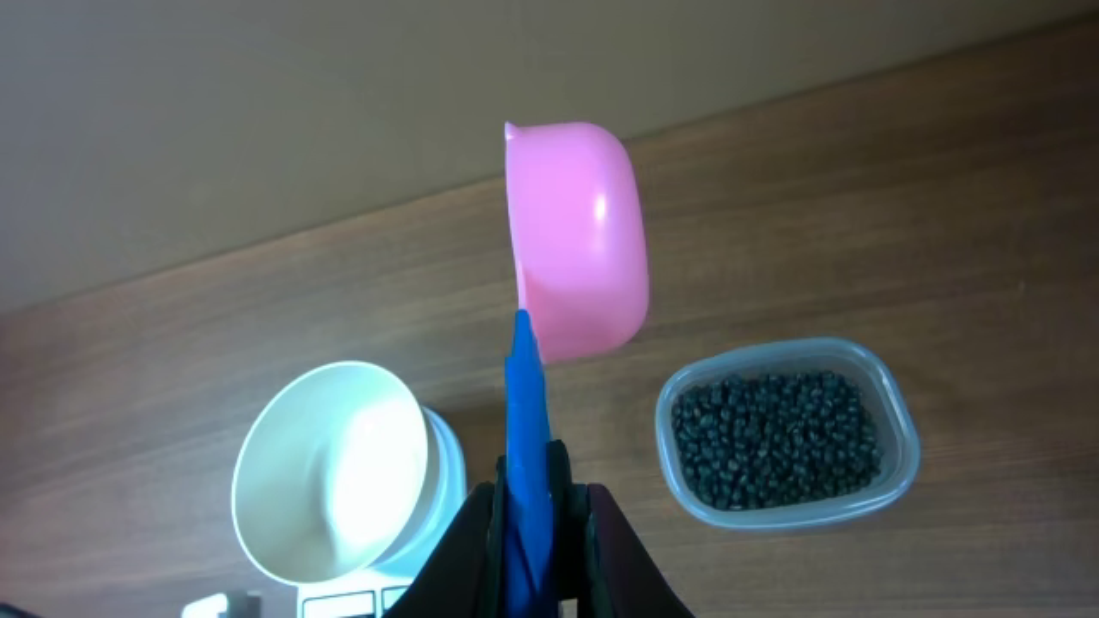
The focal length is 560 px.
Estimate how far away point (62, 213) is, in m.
0.619
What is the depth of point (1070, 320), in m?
0.419
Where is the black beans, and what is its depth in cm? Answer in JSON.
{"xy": [777, 436], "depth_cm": 39.4}
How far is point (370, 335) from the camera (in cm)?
58.9
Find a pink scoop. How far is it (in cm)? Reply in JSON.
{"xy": [582, 232], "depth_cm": 13.6}
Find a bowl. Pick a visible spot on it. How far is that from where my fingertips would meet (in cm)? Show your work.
Where the fingertips would meet: at (542, 512), depth ~ 9.5 cm
Bowl: at (328, 472), depth ~ 48.6 cm
Ahead = object depth - fingertip depth = 48.6 - 9.5 = 39.1 cm
Right of the fingertips ~ -18.8 cm
Down from the fingertips ~ 11.0 cm
Total distance = sqrt(ahead**2 + right**2 + down**2) = sqrt(39.1**2 + (-18.8)**2 + 11.0**2) = 44.8 cm
